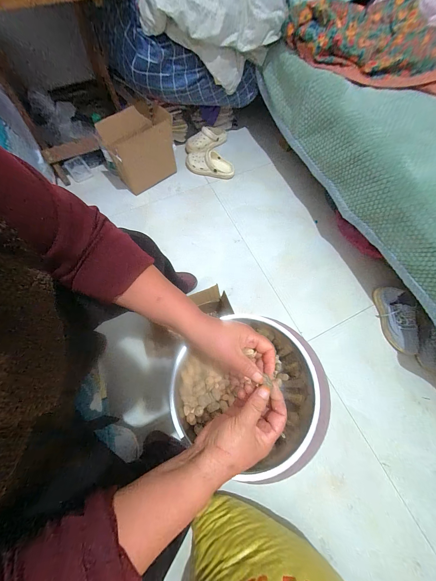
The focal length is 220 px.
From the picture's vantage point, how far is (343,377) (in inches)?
30.37

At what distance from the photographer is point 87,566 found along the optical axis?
0.191m

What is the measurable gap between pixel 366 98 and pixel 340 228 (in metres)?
0.410

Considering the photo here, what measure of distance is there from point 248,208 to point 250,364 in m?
0.839

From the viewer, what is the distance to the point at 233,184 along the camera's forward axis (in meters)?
1.005

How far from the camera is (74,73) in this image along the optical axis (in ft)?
3.064

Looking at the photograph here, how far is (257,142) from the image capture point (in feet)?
3.696

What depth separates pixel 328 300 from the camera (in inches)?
34.24

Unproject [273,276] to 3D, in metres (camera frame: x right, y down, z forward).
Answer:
(0.225, -0.054, 0.889)

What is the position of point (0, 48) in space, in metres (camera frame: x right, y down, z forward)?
(-0.683, -0.761, 0.695)

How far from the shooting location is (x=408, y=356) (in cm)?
79.0

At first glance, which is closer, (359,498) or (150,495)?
(150,495)

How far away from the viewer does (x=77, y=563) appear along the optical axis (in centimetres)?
19.2

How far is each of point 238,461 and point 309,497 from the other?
62.9cm

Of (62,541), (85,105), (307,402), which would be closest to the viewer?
(62,541)

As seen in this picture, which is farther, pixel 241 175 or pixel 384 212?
pixel 241 175

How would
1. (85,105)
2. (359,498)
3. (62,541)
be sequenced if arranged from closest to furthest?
(62,541), (359,498), (85,105)

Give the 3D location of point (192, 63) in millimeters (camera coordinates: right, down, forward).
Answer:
(-85, -763, 743)

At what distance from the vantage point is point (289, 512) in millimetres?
635

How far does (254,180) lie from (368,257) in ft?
1.936

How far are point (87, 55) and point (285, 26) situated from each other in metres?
0.731

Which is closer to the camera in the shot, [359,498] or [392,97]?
[359,498]

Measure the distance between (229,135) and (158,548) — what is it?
137.7 cm
